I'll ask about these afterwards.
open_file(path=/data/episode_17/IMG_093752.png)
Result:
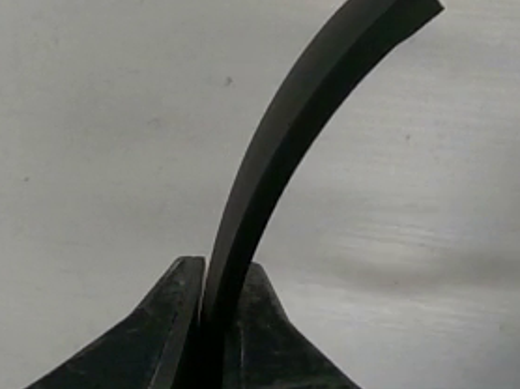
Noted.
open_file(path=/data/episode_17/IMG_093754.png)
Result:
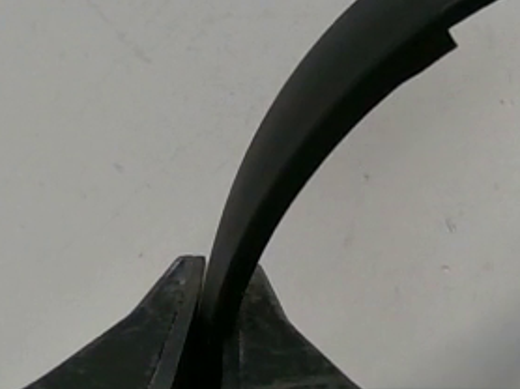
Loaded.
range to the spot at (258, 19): 380 millimetres
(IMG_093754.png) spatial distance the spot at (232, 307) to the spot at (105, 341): 19 millimetres
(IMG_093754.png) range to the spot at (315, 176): 362 millimetres
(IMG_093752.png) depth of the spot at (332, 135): 274 millimetres
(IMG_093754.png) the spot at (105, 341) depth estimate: 99 millimetres
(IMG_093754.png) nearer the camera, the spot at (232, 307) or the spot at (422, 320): The spot at (232, 307)
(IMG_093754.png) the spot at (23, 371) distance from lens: 451 millimetres
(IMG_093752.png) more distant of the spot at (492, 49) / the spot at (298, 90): The spot at (492, 49)
